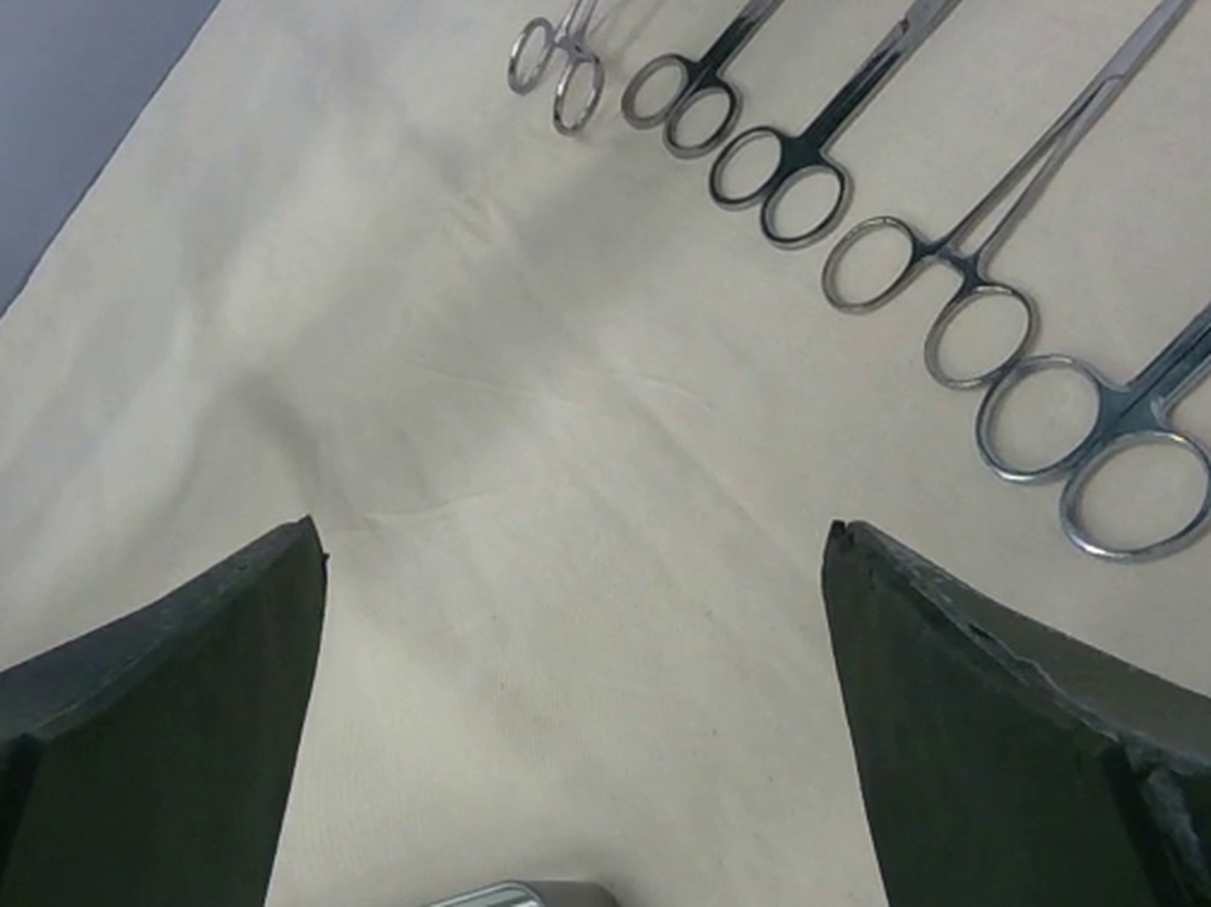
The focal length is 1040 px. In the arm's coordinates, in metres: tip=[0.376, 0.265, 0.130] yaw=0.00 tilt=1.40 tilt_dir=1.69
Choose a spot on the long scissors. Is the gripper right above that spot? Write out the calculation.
Long scissors: at (930, 251)
Where the gripper would land: (862, 695)
Error right in the image ≈ 0.033 m
Error up in the image ≈ 0.108 m
Image right, in the arm's axes = (cos(yaw), sin(yaw)) = (cos(0.00), sin(0.00)) = (1.000, 0.000)
Image up, in the arm's axes = (-sin(yaw), cos(yaw)) = (0.000, 1.000)
Move = error right × image right + error up × image up = 0.033 × (1.000, 0.000) + 0.108 × (0.000, 1.000) = (0.033, 0.108) m
Target = tip + move = (0.376, 0.265) + (0.033, 0.108) = (0.409, 0.373) m
Length of the move = √(0.033² + 0.108²) = 0.113 m
Lined up (within 0.02 m)? 0.113 ≥ 0.02, so no
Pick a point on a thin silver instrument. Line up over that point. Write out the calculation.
Thin silver instrument: at (554, 37)
Where the gripper would land: (862, 695)
Error right in the image ≈ -0.086 m
Error up in the image ≈ 0.259 m
Image right, in the arm's axes = (cos(yaw), sin(yaw)) = (cos(0.00), sin(0.00)) = (1.000, 0.000)
Image up, in the arm's axes = (-sin(yaw), cos(yaw)) = (0.000, 1.000)
Move = error right × image right + error up × image up = -0.086 × (1.000, 0.000) + 0.259 × (0.000, 1.000) = (-0.086, 0.259) m
Target = tip + move = (0.376, 0.265) + (-0.086, 0.259) = (0.290, 0.524) m
Length of the move = √((-0.086)² + 0.259²) = 0.273 m
Lined up to begin with (within 0.02 m)? 0.273 ≥ 0.02, so no
